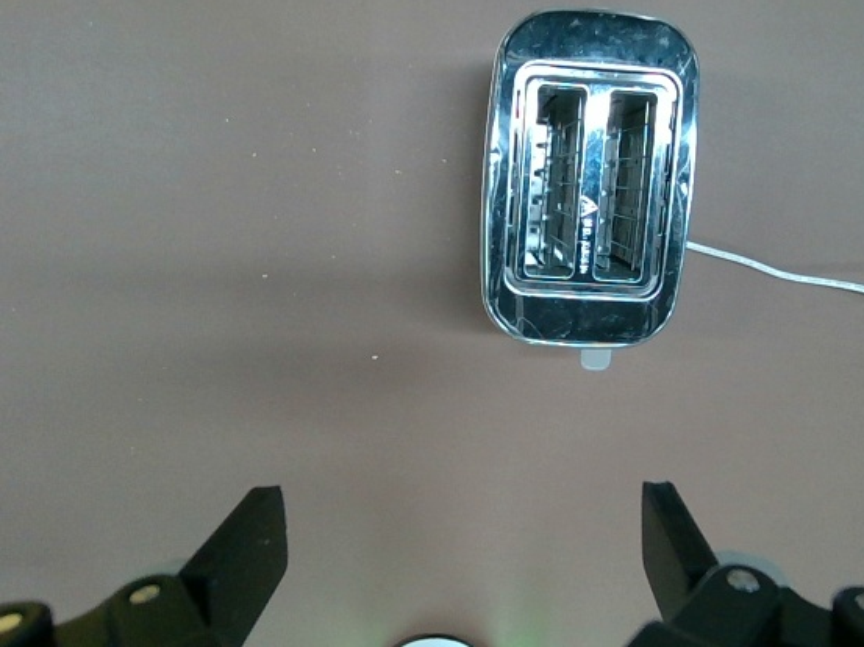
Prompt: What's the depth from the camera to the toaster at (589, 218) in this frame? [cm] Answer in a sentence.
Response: The range from the camera to the toaster at (589, 218) is 44.1 centimeters.

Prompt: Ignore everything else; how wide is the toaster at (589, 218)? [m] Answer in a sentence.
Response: The physical width of the toaster at (589, 218) comes out to 0.154 meters.

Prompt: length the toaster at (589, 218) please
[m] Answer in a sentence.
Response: Tip to tip, the toaster at (589, 218) measures about 0.241 meters.

